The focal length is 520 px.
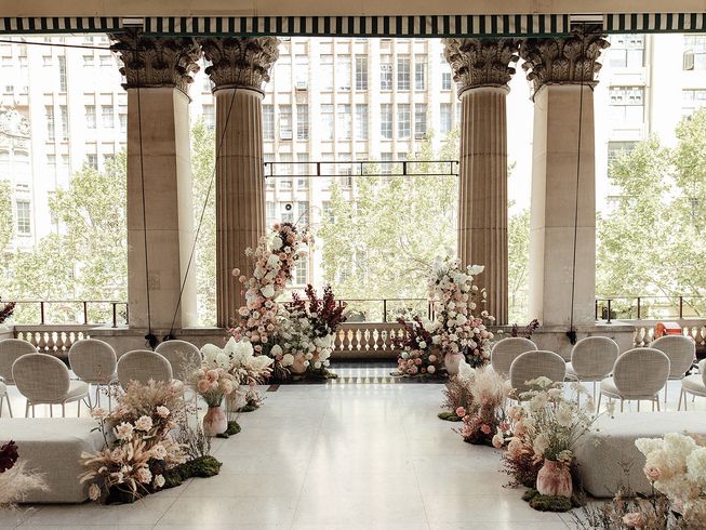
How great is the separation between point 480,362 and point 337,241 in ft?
63.2

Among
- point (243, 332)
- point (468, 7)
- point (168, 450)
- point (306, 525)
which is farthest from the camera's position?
point (243, 332)

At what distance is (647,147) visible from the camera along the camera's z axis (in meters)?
21.1

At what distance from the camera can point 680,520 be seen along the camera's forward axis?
274 cm

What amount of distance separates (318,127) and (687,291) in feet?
80.6

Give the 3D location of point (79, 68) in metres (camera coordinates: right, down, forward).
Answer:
(-17.65, -12.68, 34.32)

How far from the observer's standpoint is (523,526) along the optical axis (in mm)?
3771

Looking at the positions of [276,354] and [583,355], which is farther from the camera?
[276,354]

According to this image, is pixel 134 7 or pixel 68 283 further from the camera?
pixel 68 283

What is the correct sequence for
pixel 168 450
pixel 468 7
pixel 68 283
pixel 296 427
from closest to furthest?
pixel 168 450 < pixel 296 427 < pixel 468 7 < pixel 68 283

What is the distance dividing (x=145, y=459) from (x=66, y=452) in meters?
0.61

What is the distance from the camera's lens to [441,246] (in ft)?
85.7

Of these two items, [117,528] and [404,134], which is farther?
[404,134]

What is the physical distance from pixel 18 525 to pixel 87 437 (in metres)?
0.71

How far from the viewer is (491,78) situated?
32.7ft

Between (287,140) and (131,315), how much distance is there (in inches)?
1112

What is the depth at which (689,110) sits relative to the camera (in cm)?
2834

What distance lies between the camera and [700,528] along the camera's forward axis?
2.47 meters

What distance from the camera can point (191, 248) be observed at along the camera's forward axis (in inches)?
417

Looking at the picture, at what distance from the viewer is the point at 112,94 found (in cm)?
3435

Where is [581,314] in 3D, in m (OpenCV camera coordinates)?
(4.34, 0.94, 9.80)

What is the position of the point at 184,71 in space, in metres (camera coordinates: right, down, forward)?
(-3.24, -3.71, 10.16)

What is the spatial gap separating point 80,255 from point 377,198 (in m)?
15.1
